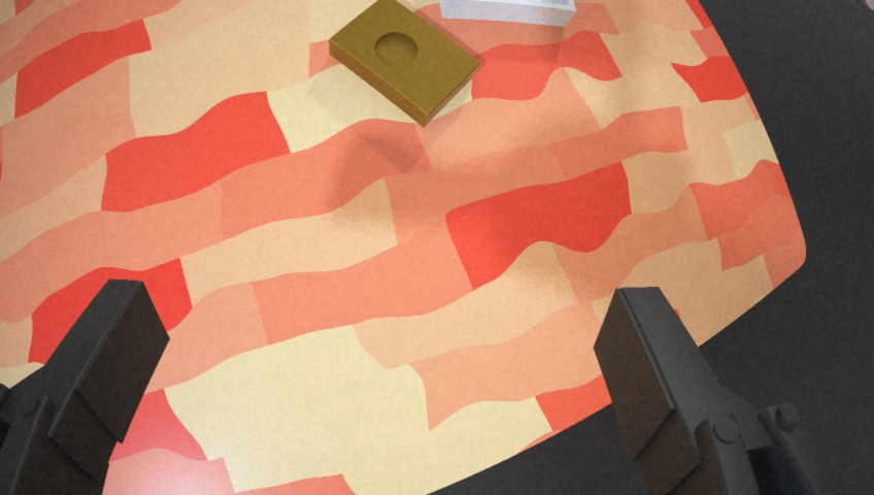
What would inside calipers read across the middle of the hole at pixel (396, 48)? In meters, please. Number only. 0.022
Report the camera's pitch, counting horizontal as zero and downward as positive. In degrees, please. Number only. 75
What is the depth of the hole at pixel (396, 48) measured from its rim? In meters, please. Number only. 0.003
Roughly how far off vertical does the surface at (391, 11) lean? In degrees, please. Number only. 90
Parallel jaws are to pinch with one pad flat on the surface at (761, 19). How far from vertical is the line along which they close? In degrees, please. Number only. 0
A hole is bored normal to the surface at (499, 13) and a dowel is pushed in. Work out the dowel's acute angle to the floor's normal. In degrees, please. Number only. 90
